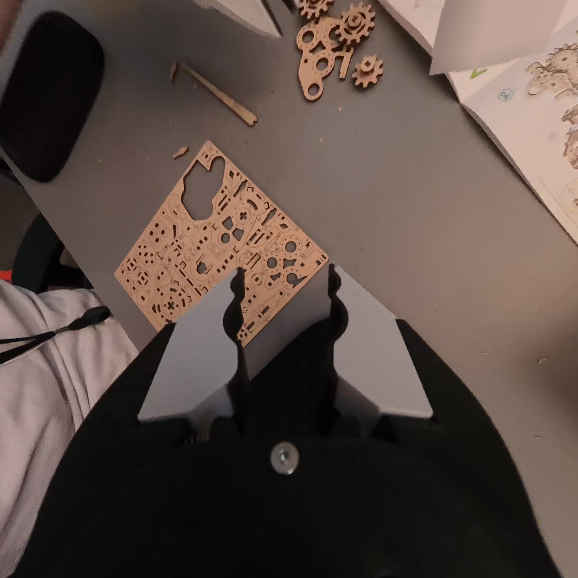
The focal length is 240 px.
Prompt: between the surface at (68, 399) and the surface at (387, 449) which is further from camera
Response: surface at (68, 399)

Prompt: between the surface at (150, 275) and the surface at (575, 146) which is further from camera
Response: surface at (150, 275)

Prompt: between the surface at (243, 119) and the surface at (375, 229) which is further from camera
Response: surface at (243, 119)

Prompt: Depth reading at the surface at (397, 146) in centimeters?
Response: 18.5

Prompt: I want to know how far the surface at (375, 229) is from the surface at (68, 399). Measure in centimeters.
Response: 38.4

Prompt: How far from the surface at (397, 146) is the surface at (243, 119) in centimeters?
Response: 14.0

